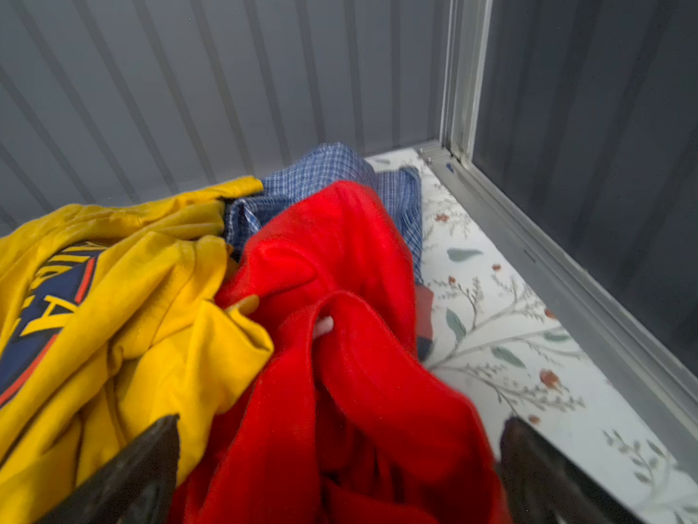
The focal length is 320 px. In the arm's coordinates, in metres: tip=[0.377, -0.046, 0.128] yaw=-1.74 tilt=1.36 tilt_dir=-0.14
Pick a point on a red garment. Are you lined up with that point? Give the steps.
Red garment: at (355, 458)
Where the gripper would land if lowered straight down: (351, 486)
Error right in the picture ≈ 0.002 m
Error up in the picture ≈ 0.011 m
Picture right, in the arm's axes = (cos(yaw), sin(yaw)) = (cos(-1.74), sin(-1.74)) = (-0.168, -0.986)
Picture up, in the arm's axes = (-sin(yaw), cos(yaw)) = (0.986, -0.168)
Move = error right · picture right + error up · picture up = 0.002 · (-0.168, -0.986) + 0.011 · (0.986, -0.168) = (0.011, -0.004) m
New position = tip + move = (0.377, -0.046) + (0.011, -0.004) = (0.388, -0.050) m
Distance to move = √(0.011² + (-0.004)²) = 0.012 m
Lined up (within 0.02 m)? 0.012 < 0.02, so yes
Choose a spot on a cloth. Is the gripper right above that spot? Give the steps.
Cloth: at (67, 335)
Where the gripper would land if lowered straight down: (351, 486)
Error right in the picture ≈ -0.098 m
Error up in the picture ≈ 0.033 m
Picture right, in the arm's axes = (cos(yaw), sin(yaw)) = (cos(-1.74), sin(-1.74)) = (-0.168, -0.986)
Picture up, in the arm's axes = (-sin(yaw), cos(yaw)) = (0.986, -0.168)
Move = error right · picture right + error up · picture up = -0.098 · (-0.168, -0.986) + 0.033 · (0.986, -0.168) = (0.049, 0.091) m
New position = tip + move = (0.377, -0.046) + (0.049, 0.091) = (0.426, 0.045) m
Distance to move = √(0.049² + 0.091²) = 0.103 m
Lined up (within 0.02 m)? 0.103 ≥ 0.02, so no
